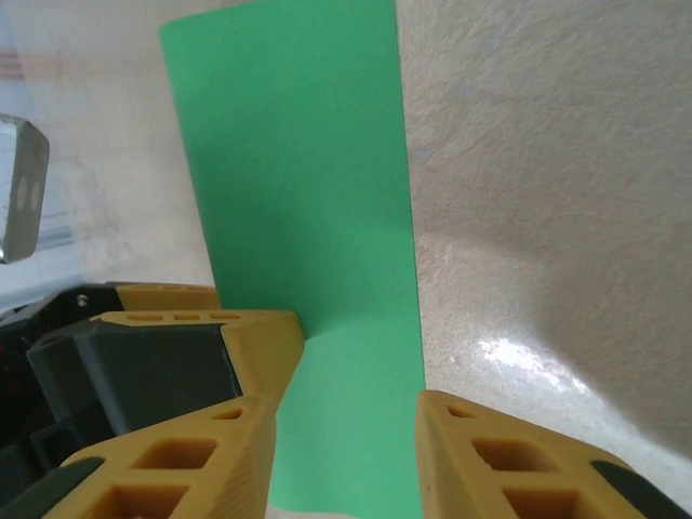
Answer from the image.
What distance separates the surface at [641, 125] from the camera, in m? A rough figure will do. Approx. 0.07 m.
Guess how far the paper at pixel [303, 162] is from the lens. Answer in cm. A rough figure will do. Approx. 14 cm.
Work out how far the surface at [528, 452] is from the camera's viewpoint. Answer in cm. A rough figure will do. Approx. 7 cm.
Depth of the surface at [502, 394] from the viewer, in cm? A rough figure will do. Approx. 11 cm.
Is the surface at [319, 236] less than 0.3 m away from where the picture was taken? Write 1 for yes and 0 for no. 1
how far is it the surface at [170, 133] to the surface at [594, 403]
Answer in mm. Approx. 216 mm.
